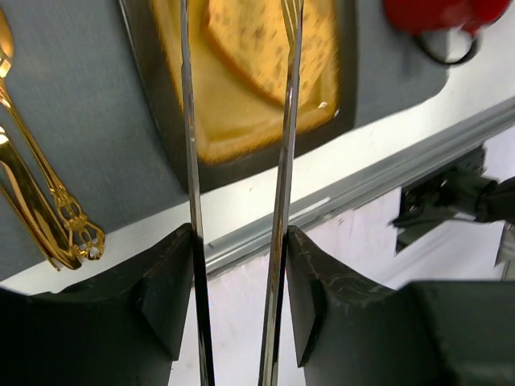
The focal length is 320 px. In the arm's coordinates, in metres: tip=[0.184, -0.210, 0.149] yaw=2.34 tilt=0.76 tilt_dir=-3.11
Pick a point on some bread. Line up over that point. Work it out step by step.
Bread: pixel (244, 30)
Where the gripper would land: (158, 169)
Gap right in the picture ≈ 0.064 m
Gap up in the picture ≈ 0.102 m
Picture right, in the arm's axes = (cos(yaw), sin(yaw)) = (cos(2.34), sin(2.34)) = (-0.696, 0.718)
Picture up, in the arm's axes = (-sin(yaw), cos(yaw)) = (-0.718, -0.696)
Move = gap right · picture right + gap up · picture up = 0.064 · (-0.696, 0.718) + 0.102 · (-0.718, -0.696) = (-0.118, -0.025) m
New position = tip + move = (0.184, -0.210) + (-0.118, -0.025) = (0.066, -0.235) m
Distance to move = √((-0.118)² + (-0.025)²) = 0.121 m
Lined up before the move (within 0.02 m)? 0.121 ≥ 0.02, so no
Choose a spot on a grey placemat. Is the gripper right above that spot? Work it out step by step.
Grey placemat: pixel (74, 86)
Where the gripper would land: (158, 169)
Gap right in the picture ≈ -0.051 m
Gap up in the picture ≈ 0.064 m
Picture right, in the arm's axes = (cos(yaw), sin(yaw)) = (cos(2.34), sin(2.34)) = (-0.696, 0.718)
Picture up, in the arm's axes = (-sin(yaw), cos(yaw)) = (-0.718, -0.696)
Move = gap right · picture right + gap up · picture up = -0.051 · (-0.696, 0.718) + 0.064 · (-0.718, -0.696) = (-0.010, -0.081) m
New position = tip + move = (0.184, -0.210) + (-0.010, -0.081) = (0.174, -0.291) m
Distance to move = √((-0.010)² + (-0.081)²) = 0.082 m
Lined up (within 0.02 m)? 0.082 ≥ 0.02, so no
